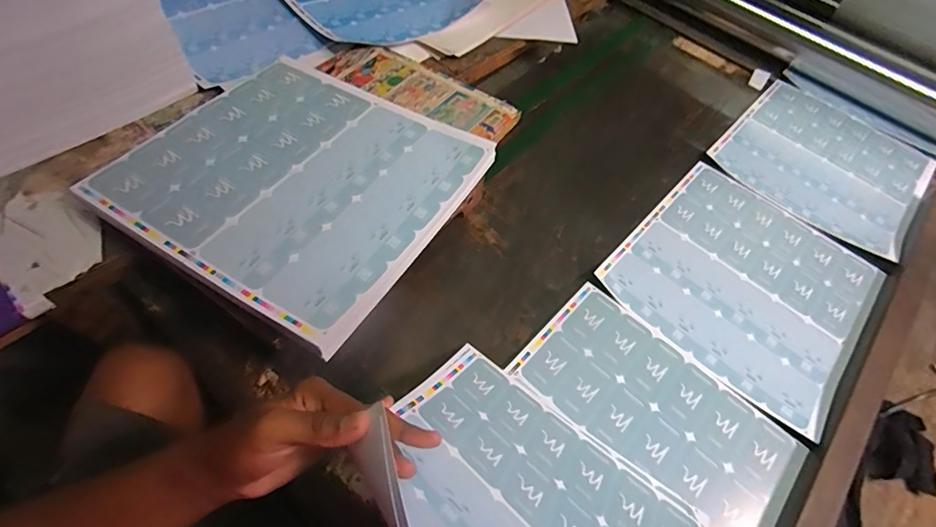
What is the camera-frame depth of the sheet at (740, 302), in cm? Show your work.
Edges: (596, 268), (828, 414)
Actual size across the line of sight ≈ 44.6 cm
Apparent size = √((828 − 596)² + (414 − 268)²) = 274 px
Focal length ≈ 470 px
Distance from the camera = focal length × actual size ÷ apparent size = 470 × 44.6 ÷ 274 = 76.5 cm
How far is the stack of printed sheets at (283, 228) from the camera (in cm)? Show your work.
Edges: (79, 181), (341, 346)
Actual size across the line of sight ≈ 41.0 cm
Apparent size = √((341 − 79)² + (346 − 181)²) = 310 px
Distance from the camera = focal length × actual size ÷ apparent size = 470 × 41.0 ÷ 310 = 62.2 cm
